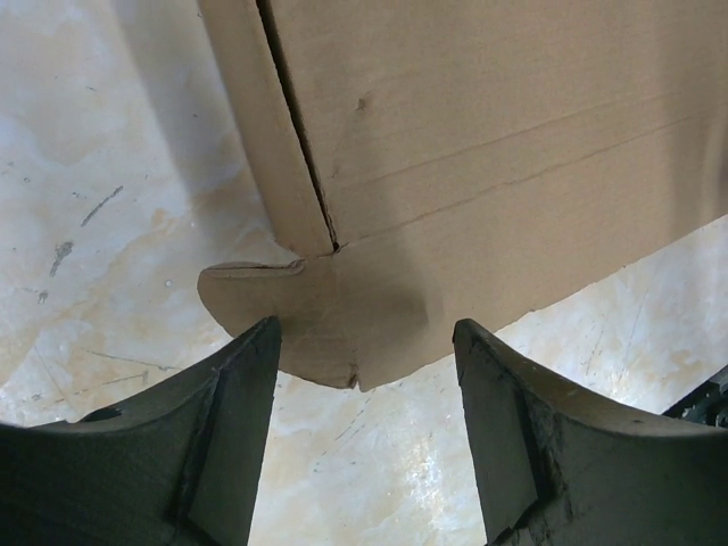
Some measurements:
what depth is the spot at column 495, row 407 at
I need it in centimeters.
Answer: Around 10.4 centimeters.
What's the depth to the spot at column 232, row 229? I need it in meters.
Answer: Around 0.181 meters.
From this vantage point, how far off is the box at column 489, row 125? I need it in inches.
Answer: Around 5.8 inches.
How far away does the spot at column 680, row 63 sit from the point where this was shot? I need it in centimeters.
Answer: Around 18.3 centimeters.
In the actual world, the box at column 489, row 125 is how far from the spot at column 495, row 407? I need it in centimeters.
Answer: Around 9.3 centimeters.
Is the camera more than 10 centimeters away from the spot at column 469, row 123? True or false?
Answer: True.
